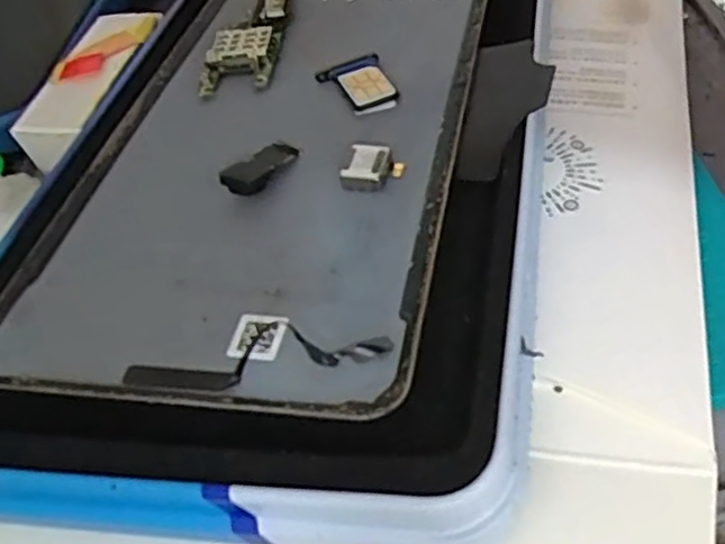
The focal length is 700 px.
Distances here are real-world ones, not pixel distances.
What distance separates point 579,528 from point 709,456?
0.075 ft

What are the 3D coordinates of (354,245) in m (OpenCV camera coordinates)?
(-0.001, -0.005, 0.125)

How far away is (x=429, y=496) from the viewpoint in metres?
0.089

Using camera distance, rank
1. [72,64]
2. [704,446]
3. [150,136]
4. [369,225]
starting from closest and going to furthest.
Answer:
[704,446] → [369,225] → [150,136] → [72,64]

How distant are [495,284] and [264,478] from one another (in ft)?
0.145

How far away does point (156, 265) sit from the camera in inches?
5.12

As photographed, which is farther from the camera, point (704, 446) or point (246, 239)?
point (246, 239)

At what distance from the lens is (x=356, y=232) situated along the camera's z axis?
126 millimetres

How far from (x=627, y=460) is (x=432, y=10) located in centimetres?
11.9

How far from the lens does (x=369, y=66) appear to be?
0.155 m

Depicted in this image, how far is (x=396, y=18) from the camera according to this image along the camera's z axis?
17.3 centimetres

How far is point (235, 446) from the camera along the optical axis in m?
0.103

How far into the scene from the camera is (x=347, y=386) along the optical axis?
0.354 ft

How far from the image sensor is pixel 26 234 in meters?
0.140

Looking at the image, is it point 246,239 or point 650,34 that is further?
point 650,34

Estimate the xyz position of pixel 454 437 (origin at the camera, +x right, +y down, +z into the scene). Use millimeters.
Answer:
(13, 23, 95)

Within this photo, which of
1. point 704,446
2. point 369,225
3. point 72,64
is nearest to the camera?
point 704,446

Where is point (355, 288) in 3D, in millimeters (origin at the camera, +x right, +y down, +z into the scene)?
(-1, 3, 119)

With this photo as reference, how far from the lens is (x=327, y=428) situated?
0.103 meters

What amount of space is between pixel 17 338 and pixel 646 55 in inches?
5.94

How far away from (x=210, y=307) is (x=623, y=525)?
0.073 m

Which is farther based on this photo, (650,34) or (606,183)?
(650,34)
